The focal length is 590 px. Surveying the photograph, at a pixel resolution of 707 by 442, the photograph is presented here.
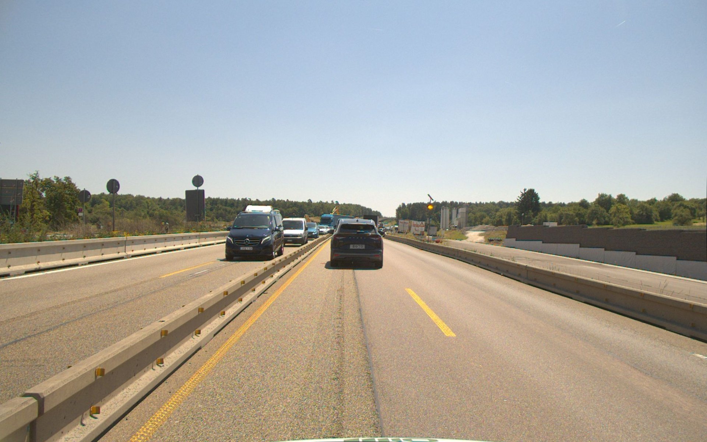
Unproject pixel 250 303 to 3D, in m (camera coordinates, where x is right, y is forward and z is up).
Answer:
(-1.94, 10.62, -1.46)

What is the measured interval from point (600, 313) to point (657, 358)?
13.7 feet

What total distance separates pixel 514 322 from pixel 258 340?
4.21m

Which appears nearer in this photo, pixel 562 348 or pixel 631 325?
pixel 562 348

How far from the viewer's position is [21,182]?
49669 millimetres

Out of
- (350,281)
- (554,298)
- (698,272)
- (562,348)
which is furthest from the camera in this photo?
(698,272)

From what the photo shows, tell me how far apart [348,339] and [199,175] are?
33.8 metres

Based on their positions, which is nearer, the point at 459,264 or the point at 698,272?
the point at 459,264

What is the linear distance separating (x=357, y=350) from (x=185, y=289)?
291 inches

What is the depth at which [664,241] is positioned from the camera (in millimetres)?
71731

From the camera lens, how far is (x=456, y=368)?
6.17 m

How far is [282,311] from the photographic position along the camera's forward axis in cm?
1008

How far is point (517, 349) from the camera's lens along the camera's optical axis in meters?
7.41

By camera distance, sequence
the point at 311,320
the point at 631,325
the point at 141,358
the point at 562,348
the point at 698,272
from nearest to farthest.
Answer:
the point at 141,358
the point at 562,348
the point at 311,320
the point at 631,325
the point at 698,272

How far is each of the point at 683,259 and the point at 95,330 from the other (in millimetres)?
70814

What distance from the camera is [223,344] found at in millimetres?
7387

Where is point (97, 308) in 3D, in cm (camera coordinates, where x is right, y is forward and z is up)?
(-461, 1047, -152)

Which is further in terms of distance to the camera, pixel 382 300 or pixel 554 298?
pixel 554 298

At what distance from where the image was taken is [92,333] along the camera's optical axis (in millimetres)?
8085

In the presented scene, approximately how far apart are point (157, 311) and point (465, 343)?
17.5 feet

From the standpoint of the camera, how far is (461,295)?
13129mm

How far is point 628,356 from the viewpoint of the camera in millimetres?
7244

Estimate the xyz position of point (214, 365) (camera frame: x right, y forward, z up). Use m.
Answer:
(-1.55, 6.36, -1.51)
